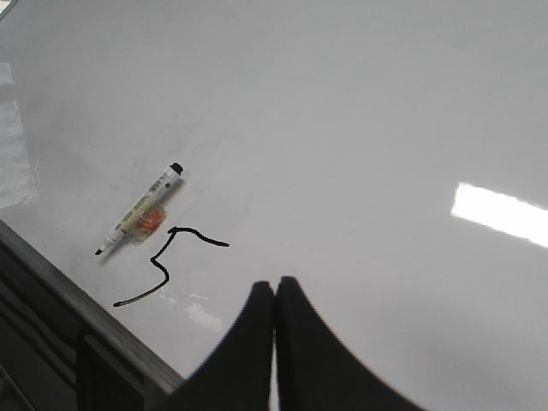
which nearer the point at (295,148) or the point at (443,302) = point at (443,302)
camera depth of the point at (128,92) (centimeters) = 58.8
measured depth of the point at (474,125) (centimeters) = 38.3
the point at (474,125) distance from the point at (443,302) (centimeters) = 16.3
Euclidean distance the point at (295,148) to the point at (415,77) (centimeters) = 14.0
